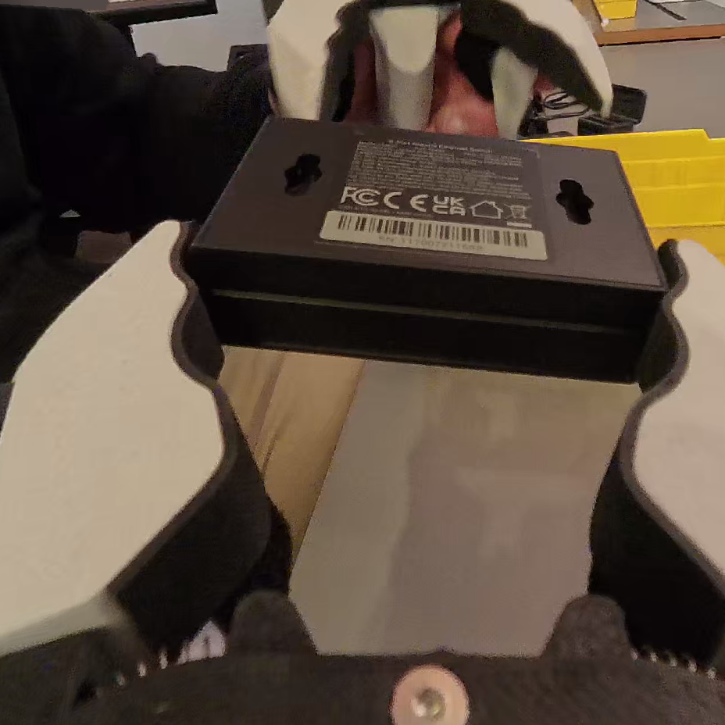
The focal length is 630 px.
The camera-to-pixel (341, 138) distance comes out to 13.4 cm.
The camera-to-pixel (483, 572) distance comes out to 32.1 cm.
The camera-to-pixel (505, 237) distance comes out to 11.0 cm.
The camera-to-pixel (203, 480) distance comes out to 7.6 cm.
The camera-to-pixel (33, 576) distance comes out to 6.9 cm.
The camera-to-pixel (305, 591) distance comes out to 33.0 cm.
